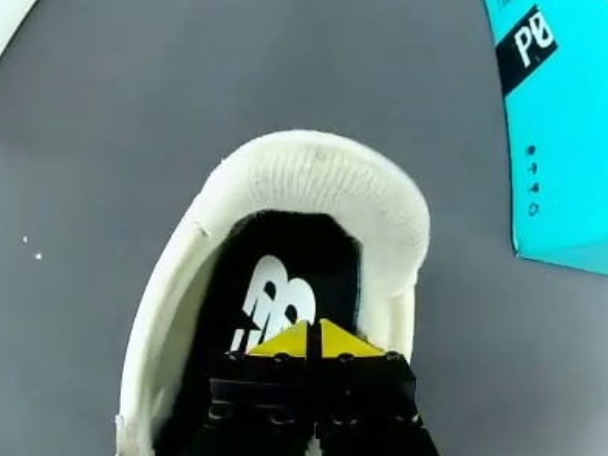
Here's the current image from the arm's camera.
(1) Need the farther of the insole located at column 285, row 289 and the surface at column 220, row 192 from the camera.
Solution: The insole located at column 285, row 289.
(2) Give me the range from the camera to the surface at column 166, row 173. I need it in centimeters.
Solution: 16 centimeters.
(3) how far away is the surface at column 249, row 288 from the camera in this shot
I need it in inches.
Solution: 5 inches.
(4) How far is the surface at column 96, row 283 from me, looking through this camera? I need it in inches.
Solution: 6 inches.
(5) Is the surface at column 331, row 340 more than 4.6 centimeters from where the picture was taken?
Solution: Yes.
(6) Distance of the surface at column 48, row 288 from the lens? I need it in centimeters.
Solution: 14 centimeters.
